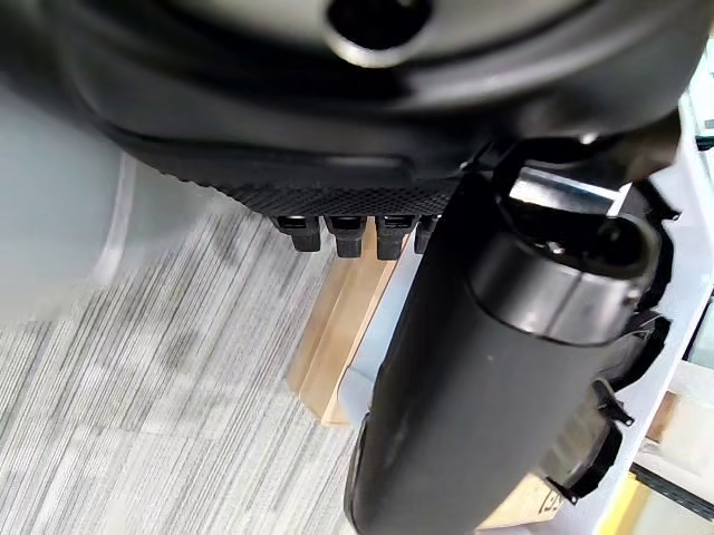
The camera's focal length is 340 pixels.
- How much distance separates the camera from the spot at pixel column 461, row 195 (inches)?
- 2.6 inches
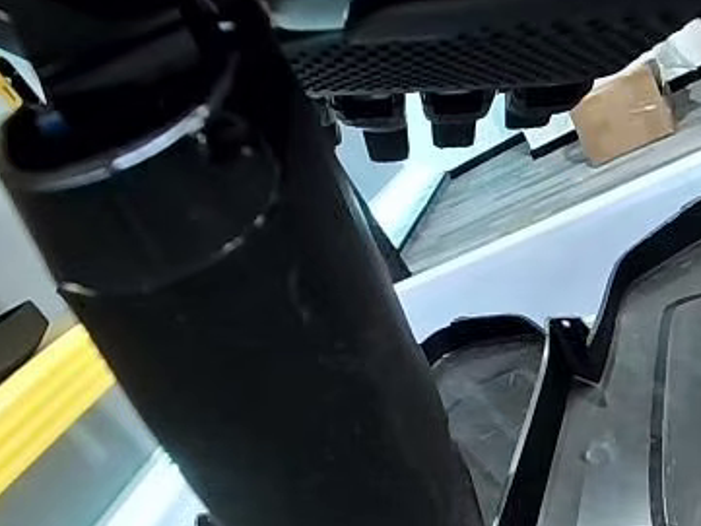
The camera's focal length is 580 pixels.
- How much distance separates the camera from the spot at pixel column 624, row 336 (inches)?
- 12.5 inches
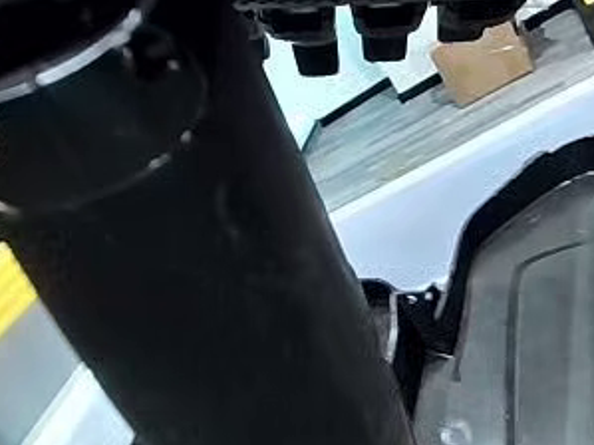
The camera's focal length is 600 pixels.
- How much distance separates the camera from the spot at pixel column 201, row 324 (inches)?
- 3.0 inches
